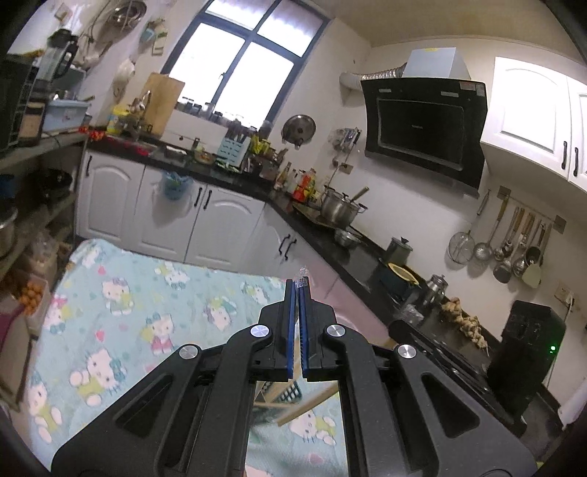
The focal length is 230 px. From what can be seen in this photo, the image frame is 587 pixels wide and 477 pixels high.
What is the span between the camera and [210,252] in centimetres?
148.1

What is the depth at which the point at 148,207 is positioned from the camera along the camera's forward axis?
115.2 cm

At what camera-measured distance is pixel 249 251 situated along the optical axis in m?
1.552

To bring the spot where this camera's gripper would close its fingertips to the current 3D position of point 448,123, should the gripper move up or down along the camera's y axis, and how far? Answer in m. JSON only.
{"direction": "up", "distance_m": 0.593}

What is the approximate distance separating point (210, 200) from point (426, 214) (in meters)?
1.277

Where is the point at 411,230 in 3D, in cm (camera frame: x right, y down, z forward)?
(68.7, -1.7, 118.8)

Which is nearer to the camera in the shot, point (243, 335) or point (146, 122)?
point (243, 335)

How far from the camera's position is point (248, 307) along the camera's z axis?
2.082 ft

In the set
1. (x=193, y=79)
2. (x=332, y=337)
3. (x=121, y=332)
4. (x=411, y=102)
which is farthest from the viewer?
(x=193, y=79)

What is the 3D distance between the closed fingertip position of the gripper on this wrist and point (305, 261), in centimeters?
91.5

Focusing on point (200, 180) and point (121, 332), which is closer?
point (121, 332)

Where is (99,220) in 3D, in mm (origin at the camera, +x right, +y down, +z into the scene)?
(-1200, -82, 1019)

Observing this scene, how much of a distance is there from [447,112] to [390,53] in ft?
4.602

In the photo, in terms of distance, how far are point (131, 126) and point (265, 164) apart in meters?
1.134

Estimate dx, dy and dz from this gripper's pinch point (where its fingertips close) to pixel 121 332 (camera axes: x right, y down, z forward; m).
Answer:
(-0.357, 0.169, 0.205)

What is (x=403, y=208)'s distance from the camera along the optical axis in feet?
4.154

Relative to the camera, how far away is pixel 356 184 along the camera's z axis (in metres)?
1.627

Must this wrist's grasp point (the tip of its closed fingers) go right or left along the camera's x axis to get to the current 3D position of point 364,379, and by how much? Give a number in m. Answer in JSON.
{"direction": "right", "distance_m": 0.021}

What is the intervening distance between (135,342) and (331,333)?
46.4 centimetres

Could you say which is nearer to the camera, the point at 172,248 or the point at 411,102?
the point at 411,102

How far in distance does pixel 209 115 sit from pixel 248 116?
0.349 meters

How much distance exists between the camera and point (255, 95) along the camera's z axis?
1703 millimetres

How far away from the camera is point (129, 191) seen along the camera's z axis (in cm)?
105.2

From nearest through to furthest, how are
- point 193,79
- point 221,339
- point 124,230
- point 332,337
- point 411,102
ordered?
point 332,337, point 221,339, point 411,102, point 124,230, point 193,79

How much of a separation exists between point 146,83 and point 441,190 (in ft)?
6.979

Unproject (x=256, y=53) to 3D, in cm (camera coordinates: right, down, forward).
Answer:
(-32.0, -160.2, 151.7)

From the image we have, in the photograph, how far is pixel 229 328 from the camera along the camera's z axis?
0.522 metres
